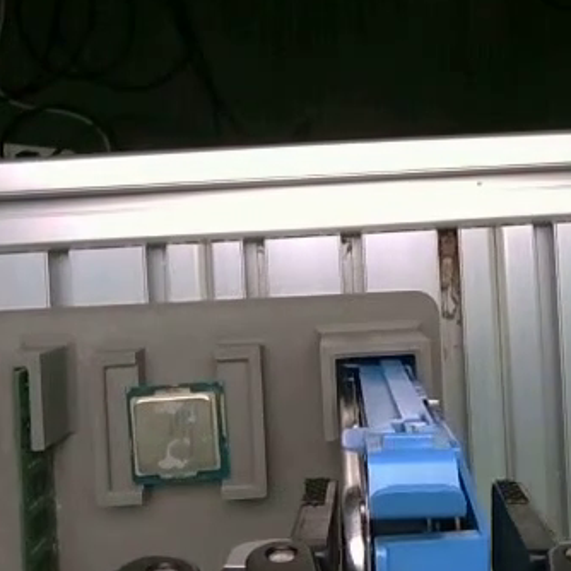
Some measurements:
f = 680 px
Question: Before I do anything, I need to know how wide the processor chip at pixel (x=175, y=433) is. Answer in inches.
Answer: About 1.4 in, judging by the image.

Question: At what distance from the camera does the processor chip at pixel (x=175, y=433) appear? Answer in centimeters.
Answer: Around 25.5 cm.

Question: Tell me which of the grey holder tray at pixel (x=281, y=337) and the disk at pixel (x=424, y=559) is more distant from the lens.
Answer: The grey holder tray.

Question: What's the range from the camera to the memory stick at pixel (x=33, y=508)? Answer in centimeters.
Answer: The memory stick at pixel (x=33, y=508) sits about 24.5 cm away.

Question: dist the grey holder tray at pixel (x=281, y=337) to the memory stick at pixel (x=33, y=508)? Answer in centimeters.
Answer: Around 10.9 cm.

